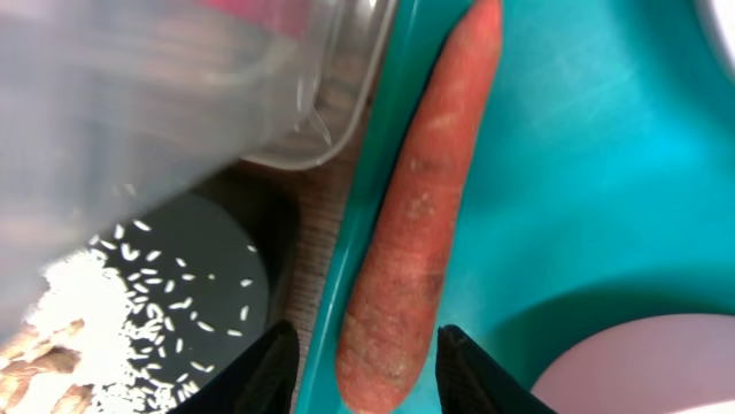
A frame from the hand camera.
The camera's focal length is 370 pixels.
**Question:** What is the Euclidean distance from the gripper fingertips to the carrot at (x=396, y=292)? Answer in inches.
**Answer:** 0.7

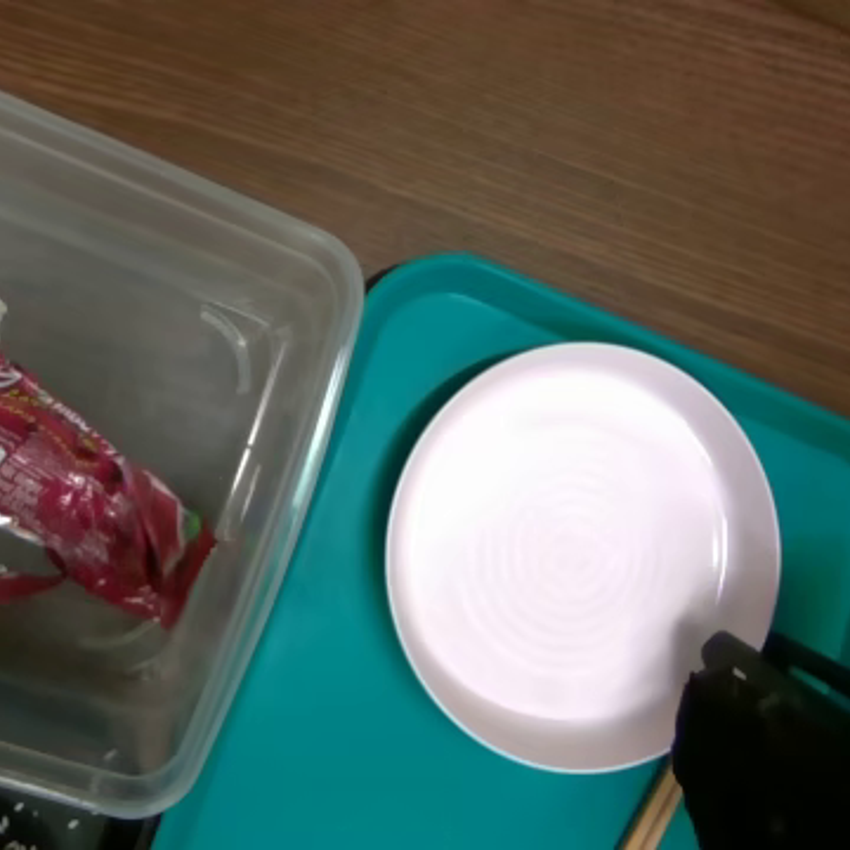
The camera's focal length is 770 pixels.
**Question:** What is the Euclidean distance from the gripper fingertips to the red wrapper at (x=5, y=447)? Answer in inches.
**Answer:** 7.4

